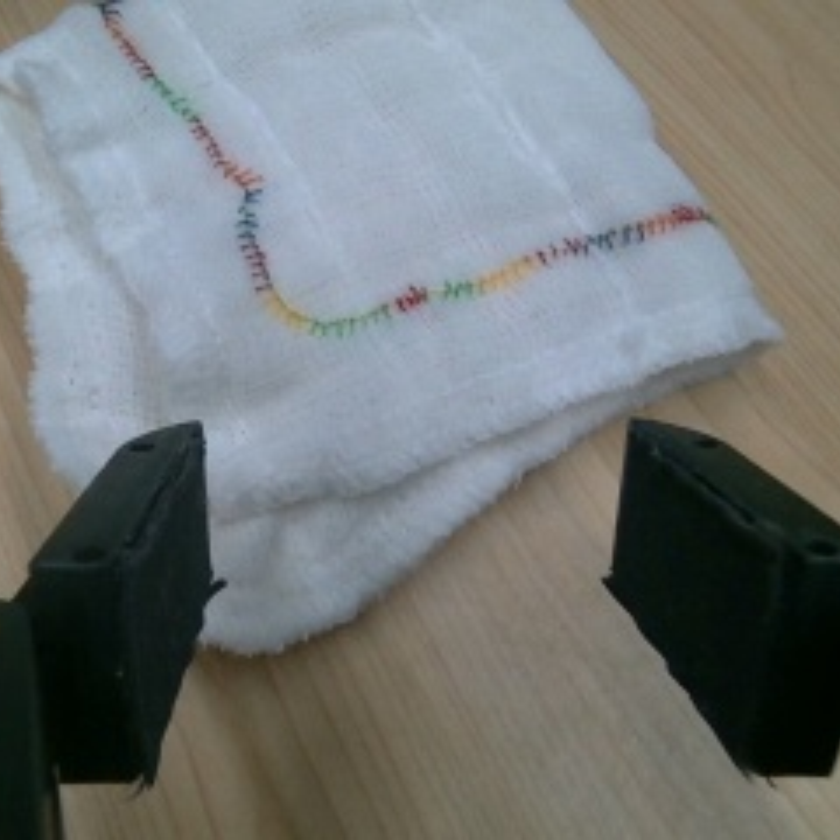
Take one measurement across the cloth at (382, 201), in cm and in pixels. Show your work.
Physical size: about 14.2 cm
Endpoints: (32, 412), (612, 64)
Size in pixels = sqrt((612 - 32)^2 + (412 - 64)^2) = 676 px
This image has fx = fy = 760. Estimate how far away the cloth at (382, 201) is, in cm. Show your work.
Distance = focal length * physical size / size in pixels = 760 * 14.2 / 676 = 16.0 cm
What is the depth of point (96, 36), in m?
0.163
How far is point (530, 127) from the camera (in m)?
0.158
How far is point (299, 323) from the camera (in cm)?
14.9
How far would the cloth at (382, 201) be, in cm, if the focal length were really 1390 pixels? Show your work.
Distance = focal length * physical size / size in pixels = 1390 * 14.2 / 676 = 29.2 cm
